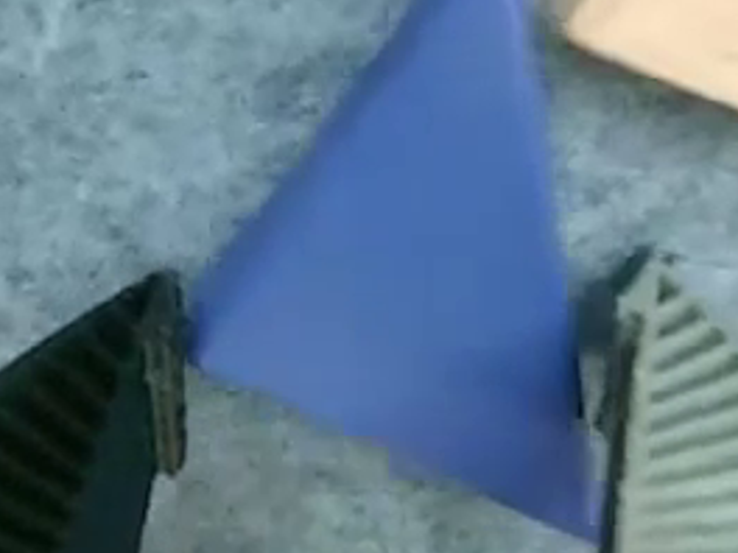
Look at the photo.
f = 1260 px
Prompt: which is deeper the surface at column 454, row 473 or the surface at column 510, row 74
Response: the surface at column 454, row 473

Prompt: Distance, the surface at column 641, row 467 to the dark blue triangle @ column 415, row 263 in mm?
Response: around 26 millimeters

Prompt: Work out how far the dark blue triangle @ column 415, row 263 is from the camera's viewpoint. In mm, please.
Response: around 112 millimeters

Prompt: Estimate depth: the surface at column 624, row 152. In mm, please.
Response: around 113 millimeters

Prompt: Distance, the surface at column 454, row 473 to the surface at column 171, row 453 in mm?
Response: around 27 millimeters

Prompt: How far is the surface at column 641, row 467 from where the picture was taken in mm?
Response: around 99 millimeters

